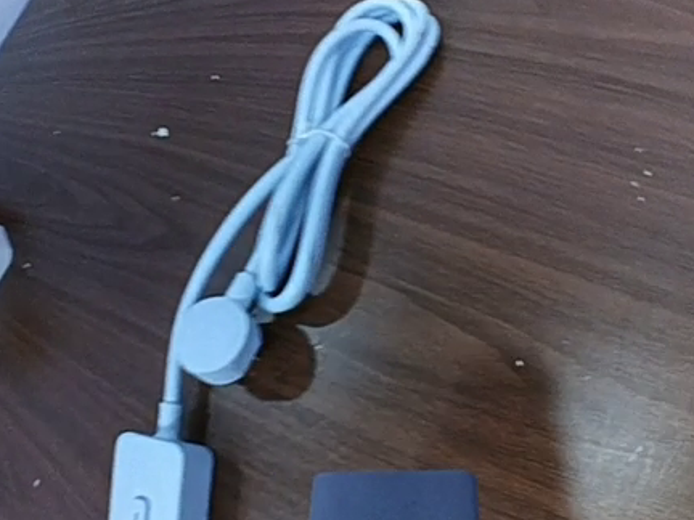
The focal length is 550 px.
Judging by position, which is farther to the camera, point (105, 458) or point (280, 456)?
point (105, 458)

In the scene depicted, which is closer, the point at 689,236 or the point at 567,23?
the point at 689,236

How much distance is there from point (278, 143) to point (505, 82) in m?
0.122

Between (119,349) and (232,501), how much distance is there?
0.111 meters

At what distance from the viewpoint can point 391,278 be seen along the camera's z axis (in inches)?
9.44

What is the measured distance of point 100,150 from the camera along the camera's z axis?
0.352 metres

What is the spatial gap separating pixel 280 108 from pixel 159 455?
0.627 feet

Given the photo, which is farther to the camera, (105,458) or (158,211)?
(158,211)

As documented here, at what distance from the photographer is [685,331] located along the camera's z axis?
0.185 meters

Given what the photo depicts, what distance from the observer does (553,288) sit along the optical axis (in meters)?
0.211

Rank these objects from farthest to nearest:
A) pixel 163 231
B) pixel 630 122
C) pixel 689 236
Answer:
pixel 163 231, pixel 630 122, pixel 689 236

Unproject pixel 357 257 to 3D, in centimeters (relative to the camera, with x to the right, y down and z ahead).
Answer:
(0.5, -0.1, 24.9)

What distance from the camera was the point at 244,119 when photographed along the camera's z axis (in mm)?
304

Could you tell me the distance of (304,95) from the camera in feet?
0.863

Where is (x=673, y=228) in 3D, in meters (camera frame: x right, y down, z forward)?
(0.135, -0.015, 0.198)

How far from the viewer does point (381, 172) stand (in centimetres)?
25.8

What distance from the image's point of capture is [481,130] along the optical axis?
0.806 ft

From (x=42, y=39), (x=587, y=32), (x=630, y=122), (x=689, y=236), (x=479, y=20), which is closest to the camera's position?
(x=689, y=236)

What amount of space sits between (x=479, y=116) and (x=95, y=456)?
275mm

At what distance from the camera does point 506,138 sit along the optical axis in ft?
0.786

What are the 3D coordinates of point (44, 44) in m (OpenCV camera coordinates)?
(-0.298, -0.214, 0.452)

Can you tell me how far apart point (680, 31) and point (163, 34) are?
0.339 meters

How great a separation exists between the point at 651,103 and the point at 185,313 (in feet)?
0.766
